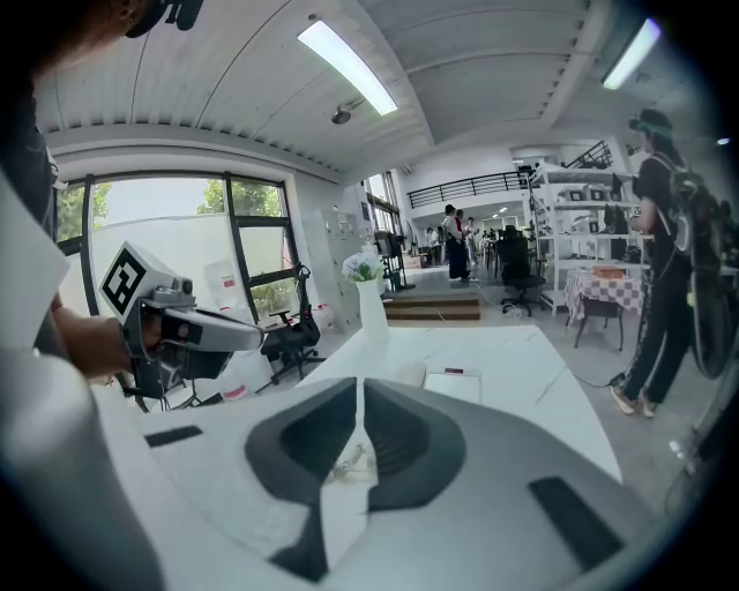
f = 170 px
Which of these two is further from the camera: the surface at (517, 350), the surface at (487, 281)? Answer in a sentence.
The surface at (487, 281) is the farther one.
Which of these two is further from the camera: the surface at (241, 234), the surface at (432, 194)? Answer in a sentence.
The surface at (432, 194) is the farther one.
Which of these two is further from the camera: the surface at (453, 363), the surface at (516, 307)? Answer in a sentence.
The surface at (516, 307) is the farther one.
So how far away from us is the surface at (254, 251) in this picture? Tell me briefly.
223 cm or so.
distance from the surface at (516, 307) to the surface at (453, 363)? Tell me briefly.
~258 cm
